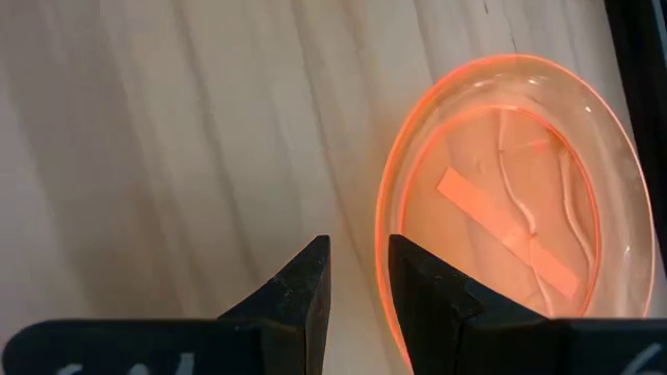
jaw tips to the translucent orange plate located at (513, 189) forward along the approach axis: 2 in
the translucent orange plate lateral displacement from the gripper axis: 3 in to the right
